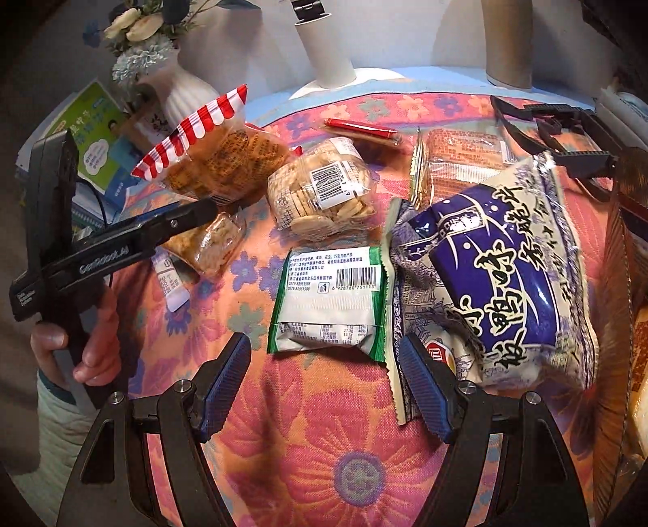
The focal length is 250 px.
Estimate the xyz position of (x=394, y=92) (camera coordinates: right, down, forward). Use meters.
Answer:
(0.071, -0.174, 0.190)

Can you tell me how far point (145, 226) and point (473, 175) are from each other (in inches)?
7.56

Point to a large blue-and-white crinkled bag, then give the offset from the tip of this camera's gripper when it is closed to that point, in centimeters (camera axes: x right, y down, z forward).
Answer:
(498, 280), offset (6.5, -3.3, -5.3)

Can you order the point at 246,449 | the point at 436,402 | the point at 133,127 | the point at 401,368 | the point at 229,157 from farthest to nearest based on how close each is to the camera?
the point at 133,127, the point at 229,157, the point at 246,449, the point at 401,368, the point at 436,402

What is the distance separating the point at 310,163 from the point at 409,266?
98 mm

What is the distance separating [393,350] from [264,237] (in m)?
0.13

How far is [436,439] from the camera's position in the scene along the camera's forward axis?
0.328 feet

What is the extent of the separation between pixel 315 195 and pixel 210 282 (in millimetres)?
117

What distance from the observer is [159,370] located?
17.5 centimetres

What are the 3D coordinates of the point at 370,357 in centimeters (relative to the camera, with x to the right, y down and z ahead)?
(2.7, 4.8, 13.1)

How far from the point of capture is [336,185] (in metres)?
0.13

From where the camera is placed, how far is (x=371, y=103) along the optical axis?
0.19 m

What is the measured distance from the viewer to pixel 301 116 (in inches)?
8.68

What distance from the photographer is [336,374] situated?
133 mm

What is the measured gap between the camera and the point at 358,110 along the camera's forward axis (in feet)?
0.65

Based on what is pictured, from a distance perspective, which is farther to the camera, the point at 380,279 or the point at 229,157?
the point at 229,157

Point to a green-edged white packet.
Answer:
(330, 300)

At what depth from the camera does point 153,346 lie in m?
0.19

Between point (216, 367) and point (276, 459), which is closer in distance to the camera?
point (216, 367)
